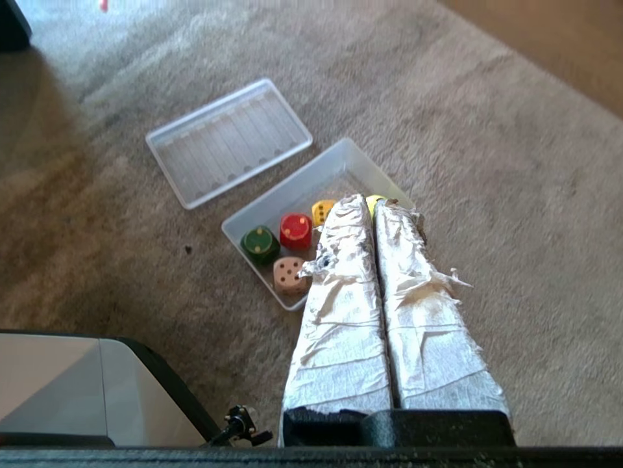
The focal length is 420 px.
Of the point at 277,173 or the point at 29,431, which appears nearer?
the point at 29,431

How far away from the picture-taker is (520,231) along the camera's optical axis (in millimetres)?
735

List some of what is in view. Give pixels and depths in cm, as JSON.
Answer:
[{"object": "box", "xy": [281, 188], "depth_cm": 71.9}]

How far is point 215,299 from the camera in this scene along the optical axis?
2.323ft

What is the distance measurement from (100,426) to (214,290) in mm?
319

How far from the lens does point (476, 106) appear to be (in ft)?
2.755

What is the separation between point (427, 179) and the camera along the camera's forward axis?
0.779 meters

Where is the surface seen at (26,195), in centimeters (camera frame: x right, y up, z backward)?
(-52.6, 7.1, -79.3)

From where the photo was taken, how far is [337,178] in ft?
2.559

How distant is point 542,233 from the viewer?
0.733 metres

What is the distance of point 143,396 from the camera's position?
16.56 inches

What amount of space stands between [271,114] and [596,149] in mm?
654

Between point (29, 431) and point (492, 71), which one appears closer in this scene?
point (29, 431)

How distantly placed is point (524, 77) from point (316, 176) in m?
0.515

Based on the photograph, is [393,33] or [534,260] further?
[393,33]

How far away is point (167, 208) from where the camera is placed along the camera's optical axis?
2.536ft

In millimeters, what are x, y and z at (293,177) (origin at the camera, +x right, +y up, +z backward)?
(-31, 98, -723)

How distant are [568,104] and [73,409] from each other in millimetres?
980
